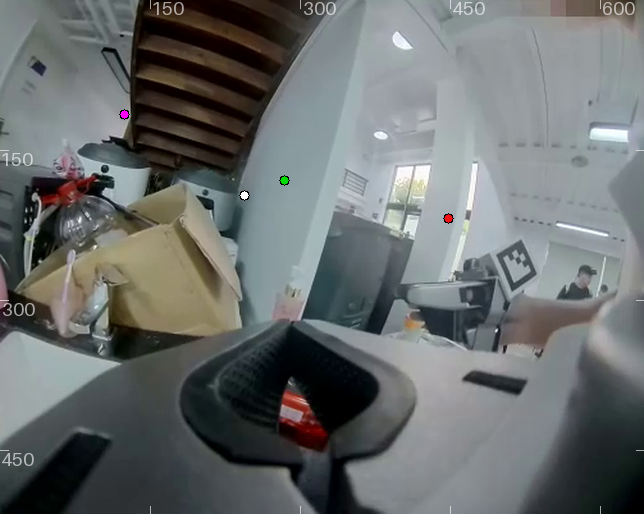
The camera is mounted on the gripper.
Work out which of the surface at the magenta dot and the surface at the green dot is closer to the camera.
It looks like the surface at the green dot is nearer.
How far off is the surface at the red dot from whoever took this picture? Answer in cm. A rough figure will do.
Estimated at 113 centimetres.
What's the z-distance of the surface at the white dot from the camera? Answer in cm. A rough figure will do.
It's roughly 196 centimetres from the lens.
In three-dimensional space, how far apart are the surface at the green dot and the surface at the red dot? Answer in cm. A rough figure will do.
~107 centimetres
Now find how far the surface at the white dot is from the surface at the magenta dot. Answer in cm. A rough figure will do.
approx 241 centimetres
